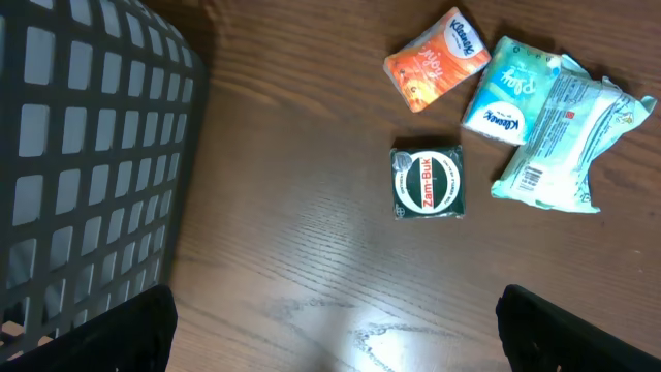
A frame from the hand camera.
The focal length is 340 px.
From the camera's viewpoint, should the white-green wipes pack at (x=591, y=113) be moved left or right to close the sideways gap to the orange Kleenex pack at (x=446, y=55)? left
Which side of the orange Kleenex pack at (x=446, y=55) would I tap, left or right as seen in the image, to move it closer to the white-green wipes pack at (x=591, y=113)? left
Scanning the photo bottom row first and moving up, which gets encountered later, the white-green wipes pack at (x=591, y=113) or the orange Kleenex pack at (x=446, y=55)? the orange Kleenex pack
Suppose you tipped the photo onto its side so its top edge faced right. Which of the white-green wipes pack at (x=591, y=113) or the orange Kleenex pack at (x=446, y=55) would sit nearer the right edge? the orange Kleenex pack
